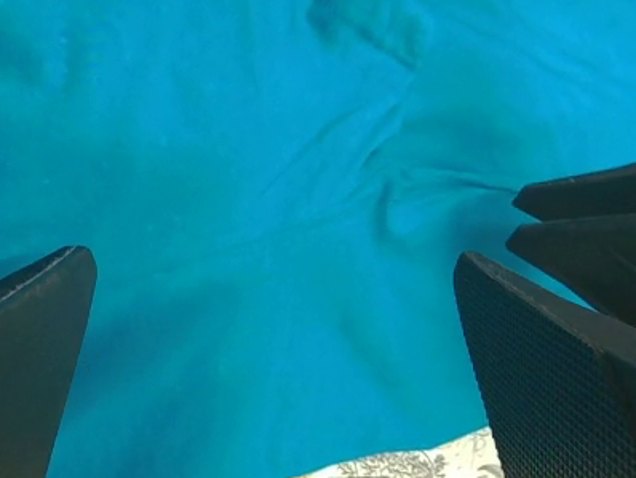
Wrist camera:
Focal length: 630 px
Estimate how much forward motion is left before the fingertips draw even with the teal t-shirt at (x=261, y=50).
[a] 4.6 cm
[b] 8.7 cm
[c] 16.7 cm
[d] 31.8 cm
-> b
Lateral offset, tool tip to the teal t-shirt?
-> left: 0.4 cm
